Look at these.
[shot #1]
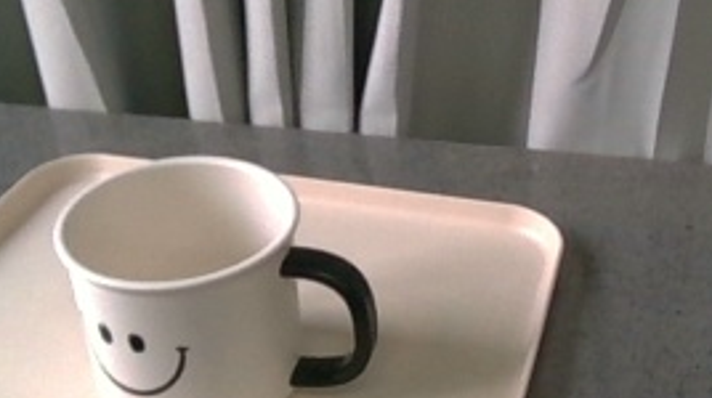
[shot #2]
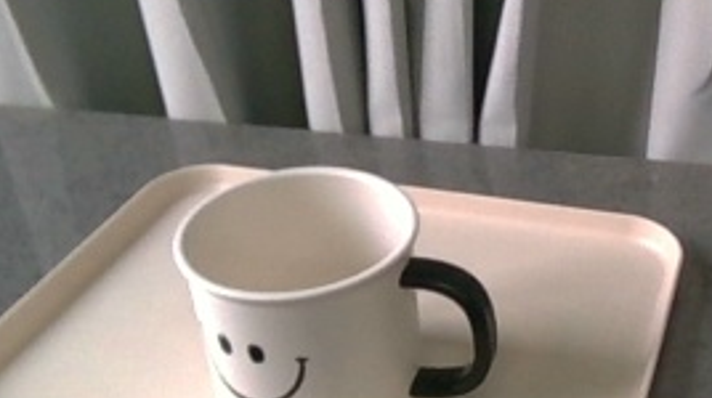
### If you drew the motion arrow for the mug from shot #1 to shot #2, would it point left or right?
right

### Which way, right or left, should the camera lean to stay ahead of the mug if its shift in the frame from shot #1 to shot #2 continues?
right

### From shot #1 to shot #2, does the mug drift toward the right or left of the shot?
right

